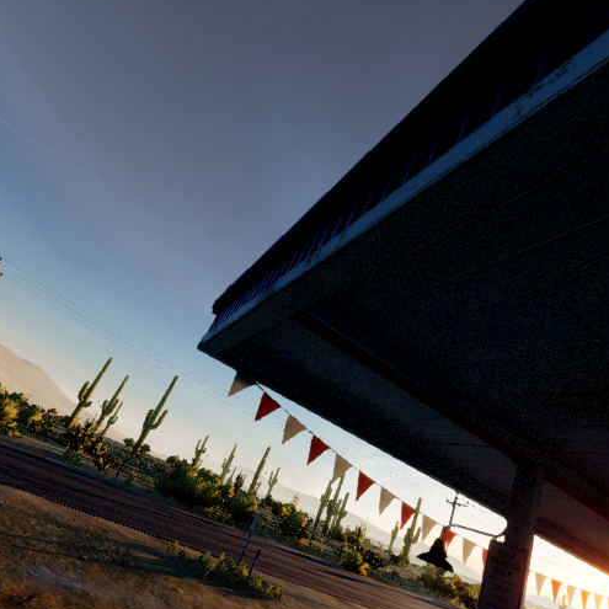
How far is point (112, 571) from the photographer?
762 centimetres

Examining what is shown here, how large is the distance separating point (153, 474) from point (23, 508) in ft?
82.5

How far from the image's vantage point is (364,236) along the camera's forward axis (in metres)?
2.16

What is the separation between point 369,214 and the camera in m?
2.22

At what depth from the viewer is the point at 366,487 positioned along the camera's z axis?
19.2 ft

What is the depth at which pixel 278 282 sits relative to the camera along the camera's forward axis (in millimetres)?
3268

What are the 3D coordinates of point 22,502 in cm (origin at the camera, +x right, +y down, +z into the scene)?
(-701, 496, 954)

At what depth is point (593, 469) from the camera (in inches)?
172

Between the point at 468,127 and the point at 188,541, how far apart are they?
1446 centimetres

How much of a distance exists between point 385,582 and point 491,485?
25.3m

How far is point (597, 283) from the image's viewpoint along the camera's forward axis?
2180 millimetres

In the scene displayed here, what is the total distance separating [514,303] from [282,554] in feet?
66.6

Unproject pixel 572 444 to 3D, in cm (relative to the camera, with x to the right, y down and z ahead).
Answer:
(288, 151, 404)

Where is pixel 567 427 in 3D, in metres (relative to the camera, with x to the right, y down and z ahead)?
(2.61, 1.22, 3.75)

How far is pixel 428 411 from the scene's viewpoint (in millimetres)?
4884

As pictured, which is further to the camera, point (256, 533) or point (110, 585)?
point (256, 533)

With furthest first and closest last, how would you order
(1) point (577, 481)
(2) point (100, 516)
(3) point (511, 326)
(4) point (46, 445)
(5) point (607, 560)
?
(4) point (46, 445)
(2) point (100, 516)
(5) point (607, 560)
(1) point (577, 481)
(3) point (511, 326)

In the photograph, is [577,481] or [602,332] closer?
[602,332]

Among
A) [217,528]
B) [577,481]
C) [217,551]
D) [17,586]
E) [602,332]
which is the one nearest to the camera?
[602,332]

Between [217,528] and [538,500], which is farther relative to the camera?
[217,528]

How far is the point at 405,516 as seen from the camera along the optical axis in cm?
610

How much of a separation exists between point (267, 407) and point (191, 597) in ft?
18.6

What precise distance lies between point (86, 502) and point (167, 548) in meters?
3.66
